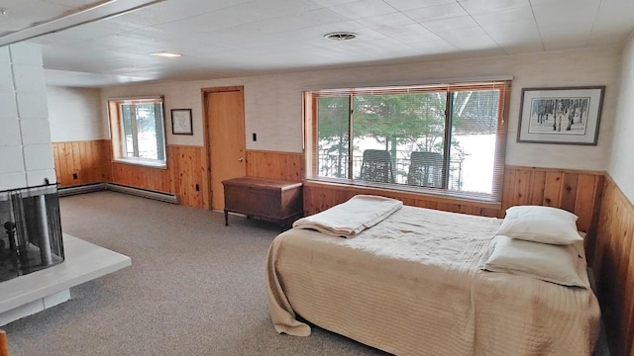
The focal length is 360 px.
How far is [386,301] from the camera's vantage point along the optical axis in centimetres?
216

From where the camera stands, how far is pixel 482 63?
11.2 feet

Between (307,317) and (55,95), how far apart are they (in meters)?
6.88

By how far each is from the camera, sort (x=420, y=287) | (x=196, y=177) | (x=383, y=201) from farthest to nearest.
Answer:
(x=196, y=177), (x=383, y=201), (x=420, y=287)

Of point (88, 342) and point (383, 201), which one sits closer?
point (88, 342)

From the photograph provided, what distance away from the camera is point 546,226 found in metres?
2.21

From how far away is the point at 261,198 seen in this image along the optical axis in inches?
181

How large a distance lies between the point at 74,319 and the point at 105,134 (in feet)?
18.8

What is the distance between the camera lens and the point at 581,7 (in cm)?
185

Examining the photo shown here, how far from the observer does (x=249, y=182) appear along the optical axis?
4.77 meters

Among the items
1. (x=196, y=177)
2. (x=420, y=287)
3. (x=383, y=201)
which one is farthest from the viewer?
(x=196, y=177)

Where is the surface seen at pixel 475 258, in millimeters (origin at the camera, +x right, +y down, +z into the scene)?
(960, 488, 2188)

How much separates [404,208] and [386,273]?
1268 mm

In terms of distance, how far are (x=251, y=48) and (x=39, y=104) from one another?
66.7 inches

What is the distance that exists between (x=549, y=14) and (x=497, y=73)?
56.3 inches

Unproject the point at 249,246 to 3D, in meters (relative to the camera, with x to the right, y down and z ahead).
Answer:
(-0.78, 0.79, 4.15)

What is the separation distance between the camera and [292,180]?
487 cm

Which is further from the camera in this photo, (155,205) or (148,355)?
(155,205)

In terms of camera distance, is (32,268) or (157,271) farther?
(157,271)

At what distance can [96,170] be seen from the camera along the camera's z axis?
7.41 m

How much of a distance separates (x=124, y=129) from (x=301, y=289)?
6.32 metres

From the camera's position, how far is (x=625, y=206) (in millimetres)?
2070

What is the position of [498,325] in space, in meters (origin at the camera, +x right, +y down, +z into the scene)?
(0.93, 0.76, 1.85)
